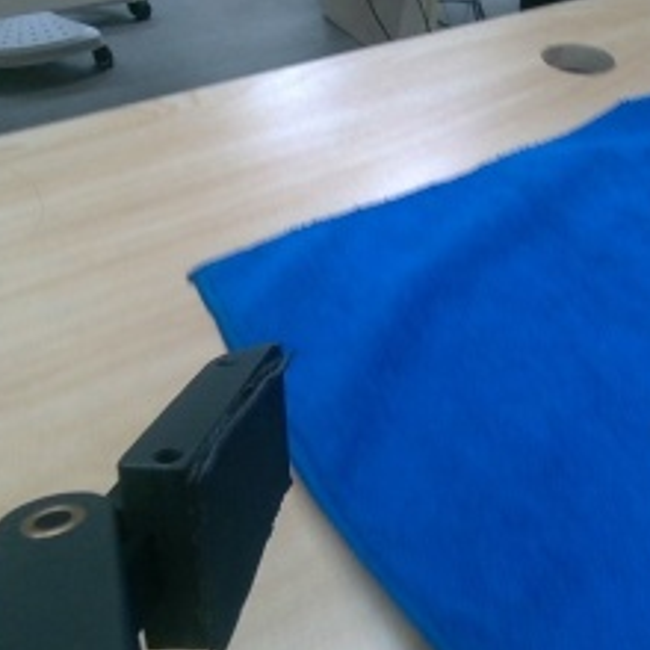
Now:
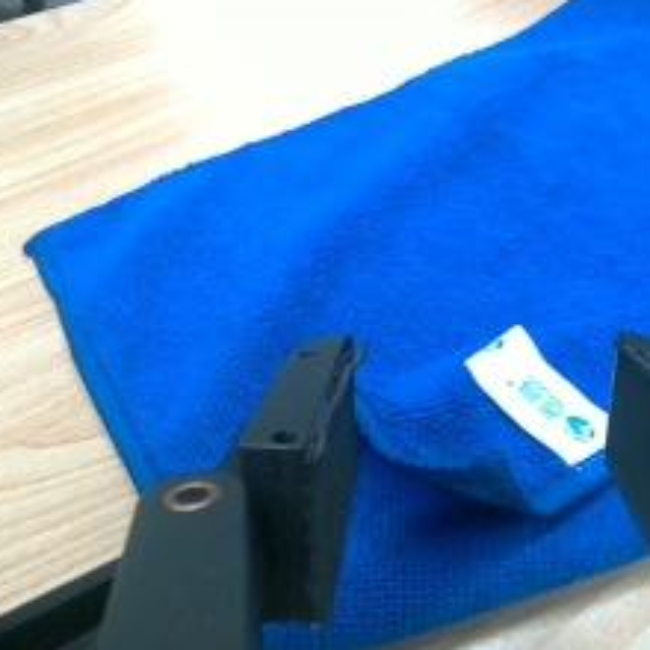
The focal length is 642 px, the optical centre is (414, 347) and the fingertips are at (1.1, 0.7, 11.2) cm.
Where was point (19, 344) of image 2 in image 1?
[192, 347]
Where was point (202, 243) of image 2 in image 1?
[326, 282]
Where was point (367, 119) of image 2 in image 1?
[451, 194]
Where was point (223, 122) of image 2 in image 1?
[334, 190]
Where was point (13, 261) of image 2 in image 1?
[180, 286]
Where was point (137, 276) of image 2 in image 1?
[279, 303]
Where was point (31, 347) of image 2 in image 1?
[201, 350]
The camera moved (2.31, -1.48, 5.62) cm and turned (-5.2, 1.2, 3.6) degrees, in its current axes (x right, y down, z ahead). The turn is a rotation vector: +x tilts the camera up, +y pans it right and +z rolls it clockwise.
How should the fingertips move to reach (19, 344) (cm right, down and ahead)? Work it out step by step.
In image 1: (192, 347)
Lens distortion: small
Without the rotation = (192, 347) rotated by (5.2, -1.2, -3.6) degrees = (175, 303)
Disparity in x = 175 - 19 = 156 px
Pixels from centre = 175 - 414 = -239 px
Depth = (focal length * move right - pixels from centre * move ahead) / disparity = (642 * 2.31 - (-239) * 5.62) / 156 = (1483.02 - (-1343.18)) / 156 = 2826.2 / 156 = 18.1 cm
Right of the camera ~ -11.3 cm
Down from the camera ~ -0.1 cm
Offset = (right, down, depth) - fingertips = (-11.3, -0.1, 18.1) - (1.1, 0.7, 11.2) = (-12.4, -0.8, 6.9) cm
If I closed now, would that point be between the fingertips? no
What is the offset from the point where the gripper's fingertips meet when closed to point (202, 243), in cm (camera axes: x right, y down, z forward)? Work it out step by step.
In image 1: (326, 282)
Lens distortion: small
Without the rotation = (326, 282) rotated by (5.2, -1.2, -3.6) degrees = (305, 228)
Disparity in x = 305 - 202 = 103 px
Pixels from centre = 305 - 414 = -109 px
Depth = (focal length * move right - pixels from centre * move ahead) / disparity = (642 * 2.31 - (-109) * 5.62) / 103 = (1483.02 - (-612.58)) / 103 = 2095.6 / 103 = 20.3 cm
Right of the camera = (x - centre x) * depth / focal length = (202 - 414) * 20.3 / 642 = -6.7 cm
Down from the camera = (y - centre y) * depth / focal length = (243 - 347) * 20.3 / 642 = -3.3 cm
Offset = (right, down, depth) - fingertips = (-6.7, -3.3, 20.3) - (1.1, 0.7, 11.2) = (-7.8, -4.0, 9.1) cm
If I closed now, would that point be between the fingertips? no
